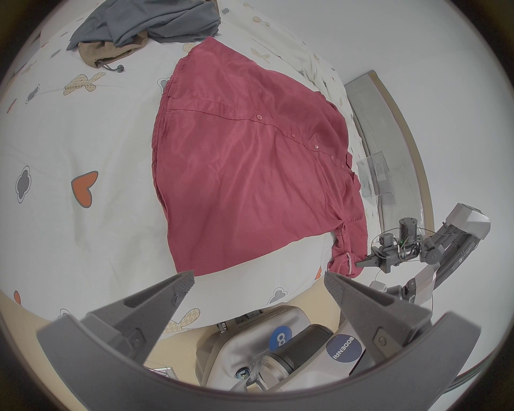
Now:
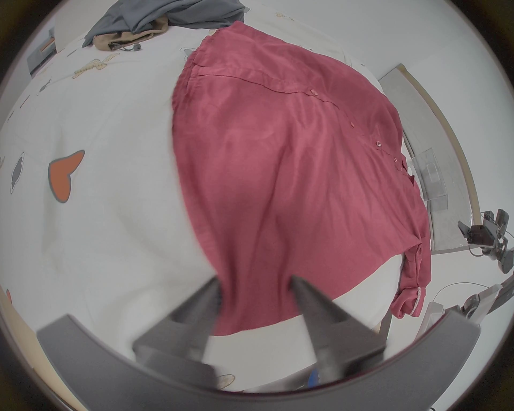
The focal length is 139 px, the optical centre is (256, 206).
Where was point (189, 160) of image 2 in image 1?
[168, 180]
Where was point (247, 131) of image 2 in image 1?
[202, 158]
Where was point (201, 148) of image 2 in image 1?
[175, 172]
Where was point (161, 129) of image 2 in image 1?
[148, 158]
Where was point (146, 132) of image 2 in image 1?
[139, 160]
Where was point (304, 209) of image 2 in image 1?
[234, 206]
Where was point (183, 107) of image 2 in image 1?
[161, 141]
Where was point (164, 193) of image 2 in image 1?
[155, 199]
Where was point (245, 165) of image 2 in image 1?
[200, 182]
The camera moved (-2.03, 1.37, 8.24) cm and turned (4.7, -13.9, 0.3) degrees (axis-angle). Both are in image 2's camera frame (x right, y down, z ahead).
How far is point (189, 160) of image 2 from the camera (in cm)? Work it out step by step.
Match in image 1: (168, 180)
Lens distortion: too large to triangulate
Estimated depth ≈ 8.3 cm
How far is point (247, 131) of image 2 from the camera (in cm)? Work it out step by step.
Match in image 1: (202, 158)
Lens distortion: too large to triangulate
Estimated depth ≈ 10.7 cm
